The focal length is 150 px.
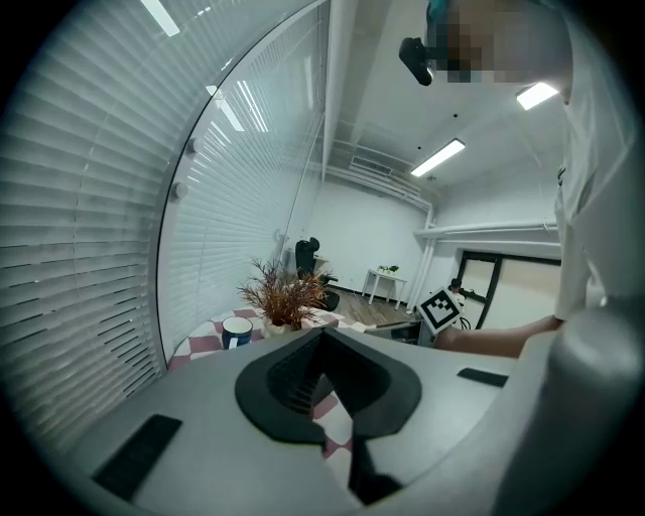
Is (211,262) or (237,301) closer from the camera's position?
(211,262)

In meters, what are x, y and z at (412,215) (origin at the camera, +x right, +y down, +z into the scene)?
(2.516, -1.095, 3.721)

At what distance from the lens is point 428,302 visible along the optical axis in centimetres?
23.6

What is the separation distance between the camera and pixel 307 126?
948mm

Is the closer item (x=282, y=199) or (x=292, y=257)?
(x=282, y=199)

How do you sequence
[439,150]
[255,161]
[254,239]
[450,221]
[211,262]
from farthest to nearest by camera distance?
[450,221], [439,150], [254,239], [255,161], [211,262]

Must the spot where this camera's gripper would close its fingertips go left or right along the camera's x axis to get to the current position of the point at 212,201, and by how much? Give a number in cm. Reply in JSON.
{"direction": "left", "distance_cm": 32.0}

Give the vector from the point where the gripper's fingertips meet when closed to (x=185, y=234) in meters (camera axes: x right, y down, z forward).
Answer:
(-0.347, -0.106, 0.200)

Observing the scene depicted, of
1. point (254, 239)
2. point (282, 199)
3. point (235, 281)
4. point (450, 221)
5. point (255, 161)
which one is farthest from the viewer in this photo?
point (450, 221)

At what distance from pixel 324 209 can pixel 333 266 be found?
145.4cm

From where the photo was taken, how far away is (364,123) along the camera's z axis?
223.5cm

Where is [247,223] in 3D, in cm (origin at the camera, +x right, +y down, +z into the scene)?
(-32.1, -14.1, 62.8)

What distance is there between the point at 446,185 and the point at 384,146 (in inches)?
76.10

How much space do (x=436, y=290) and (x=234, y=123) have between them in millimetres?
646

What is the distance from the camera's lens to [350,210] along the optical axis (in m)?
3.704

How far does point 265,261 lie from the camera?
101.0 cm

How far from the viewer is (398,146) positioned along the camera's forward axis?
2.530 m

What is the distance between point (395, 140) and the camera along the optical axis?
2399 mm

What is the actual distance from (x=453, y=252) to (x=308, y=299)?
386.1cm

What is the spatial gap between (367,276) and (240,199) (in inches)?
146.89

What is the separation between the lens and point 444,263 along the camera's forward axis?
9.753 ft

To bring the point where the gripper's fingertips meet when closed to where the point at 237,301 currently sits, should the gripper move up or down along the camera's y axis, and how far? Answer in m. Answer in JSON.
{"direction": "down", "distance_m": 0.184}

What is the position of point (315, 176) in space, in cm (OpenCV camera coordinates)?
(-6.6, -118.5, 215.2)

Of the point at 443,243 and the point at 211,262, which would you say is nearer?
the point at 211,262

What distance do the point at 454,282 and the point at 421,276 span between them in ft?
3.361

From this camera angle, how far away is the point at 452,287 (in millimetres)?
2486

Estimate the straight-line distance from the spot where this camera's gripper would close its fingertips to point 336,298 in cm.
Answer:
185.2
